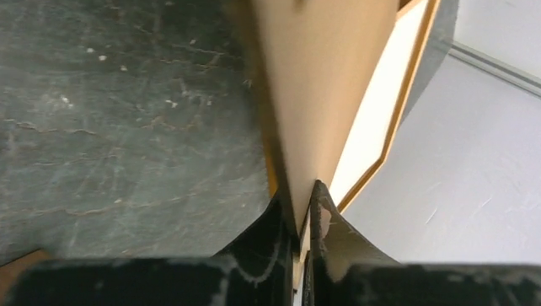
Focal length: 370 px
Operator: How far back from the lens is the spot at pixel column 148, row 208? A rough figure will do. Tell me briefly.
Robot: 28 centimetres, roughly.
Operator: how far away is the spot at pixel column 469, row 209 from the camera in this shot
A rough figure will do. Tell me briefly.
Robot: Roughly 75 centimetres.
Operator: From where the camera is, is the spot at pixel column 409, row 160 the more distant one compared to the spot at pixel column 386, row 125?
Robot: yes
